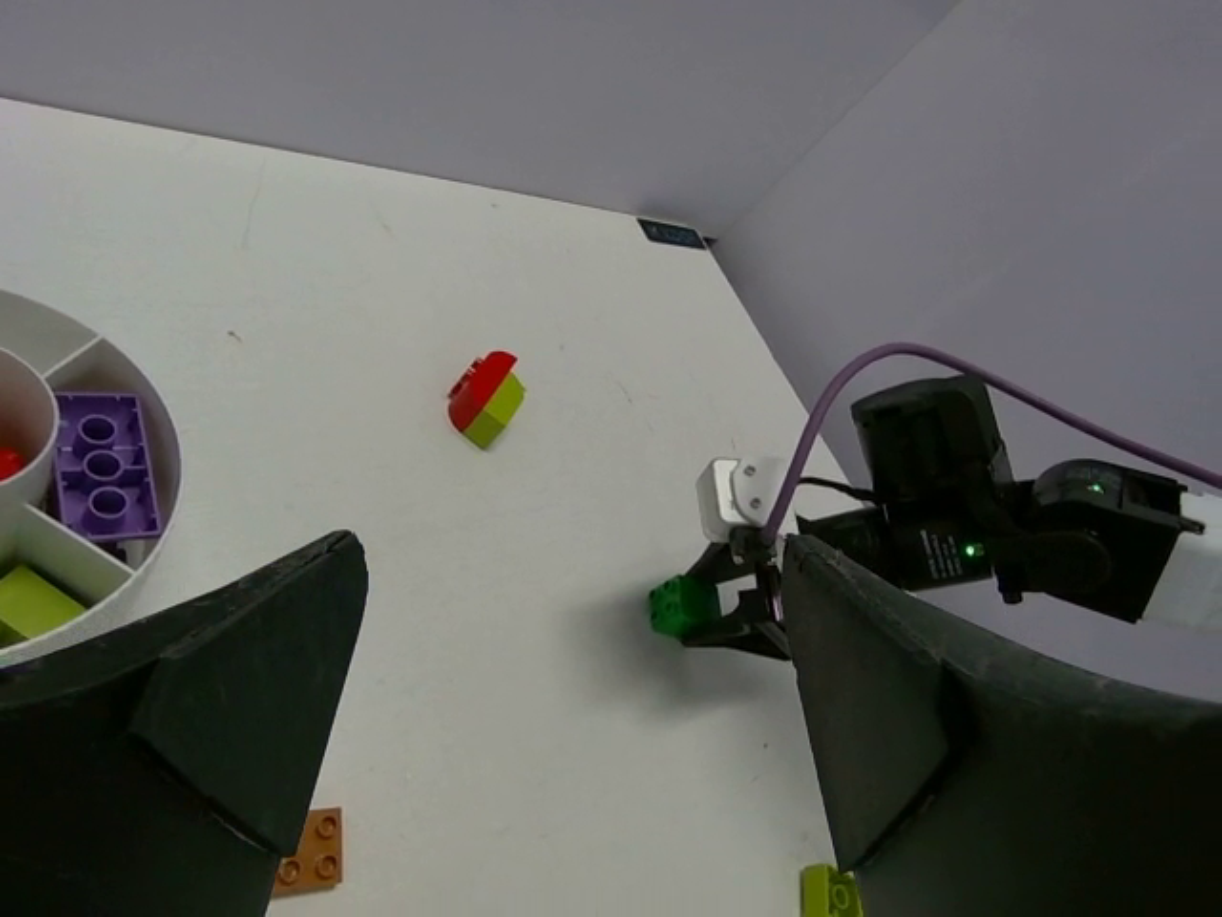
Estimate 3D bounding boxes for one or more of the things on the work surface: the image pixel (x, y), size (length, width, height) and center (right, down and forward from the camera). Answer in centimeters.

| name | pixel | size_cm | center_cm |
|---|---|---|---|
| red and green block | [484, 402] | [5.9, 4.2, 3.2] | [-8.8, -4.3, 52.2] |

